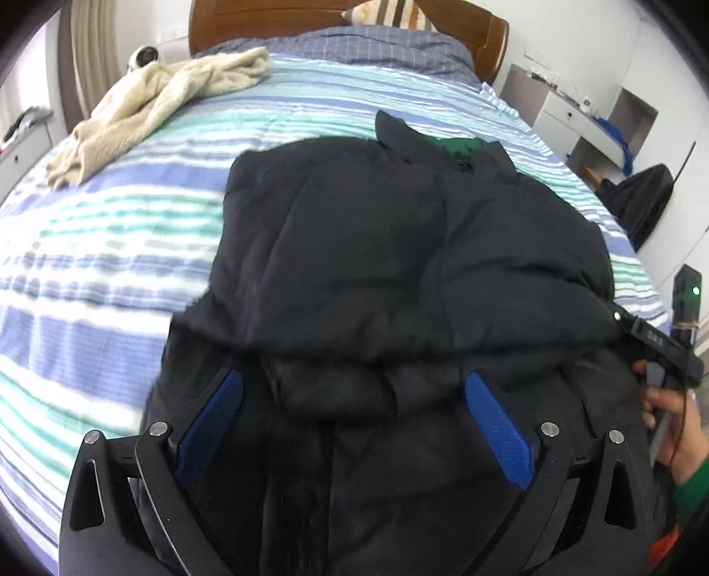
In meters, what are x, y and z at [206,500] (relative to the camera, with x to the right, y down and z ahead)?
(-0.066, 0.094, 0.084)

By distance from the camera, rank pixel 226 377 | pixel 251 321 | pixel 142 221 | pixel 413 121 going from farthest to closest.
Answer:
1. pixel 413 121
2. pixel 142 221
3. pixel 251 321
4. pixel 226 377

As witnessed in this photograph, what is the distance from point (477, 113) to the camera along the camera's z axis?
631 millimetres

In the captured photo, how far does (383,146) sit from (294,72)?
63.2 centimetres

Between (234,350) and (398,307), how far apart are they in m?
0.087

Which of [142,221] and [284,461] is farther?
[142,221]

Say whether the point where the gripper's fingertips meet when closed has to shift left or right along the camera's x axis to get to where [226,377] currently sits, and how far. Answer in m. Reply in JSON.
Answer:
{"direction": "left", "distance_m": 0.049}

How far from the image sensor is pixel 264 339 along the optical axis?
4.86 inches

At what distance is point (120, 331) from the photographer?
12.8 centimetres

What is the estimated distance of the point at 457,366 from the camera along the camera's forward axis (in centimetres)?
13.0

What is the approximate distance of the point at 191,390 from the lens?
11.0 cm

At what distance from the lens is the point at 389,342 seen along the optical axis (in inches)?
5.13

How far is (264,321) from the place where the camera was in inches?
4.96

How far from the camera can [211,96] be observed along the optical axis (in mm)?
412

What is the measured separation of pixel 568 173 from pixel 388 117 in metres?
0.520

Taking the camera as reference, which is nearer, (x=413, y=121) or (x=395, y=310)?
(x=395, y=310)

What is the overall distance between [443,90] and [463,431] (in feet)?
3.416

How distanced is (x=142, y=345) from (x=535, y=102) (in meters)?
1.912

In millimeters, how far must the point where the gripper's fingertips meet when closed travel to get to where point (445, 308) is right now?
61

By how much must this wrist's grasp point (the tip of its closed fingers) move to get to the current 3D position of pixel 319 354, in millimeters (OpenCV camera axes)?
(-15, -7, -5)

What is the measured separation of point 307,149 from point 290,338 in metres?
0.196

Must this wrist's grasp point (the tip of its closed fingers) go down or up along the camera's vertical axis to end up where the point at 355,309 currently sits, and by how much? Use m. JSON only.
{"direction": "up", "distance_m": 0.027}

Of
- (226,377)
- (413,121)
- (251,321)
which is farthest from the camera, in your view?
(413,121)

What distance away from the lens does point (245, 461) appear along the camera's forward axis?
103 mm

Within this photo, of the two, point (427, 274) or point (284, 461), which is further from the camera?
point (427, 274)

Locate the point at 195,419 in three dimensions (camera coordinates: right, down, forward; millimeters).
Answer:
(-50, 40, 70)

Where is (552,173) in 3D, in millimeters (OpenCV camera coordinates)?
(447, -269, 445)
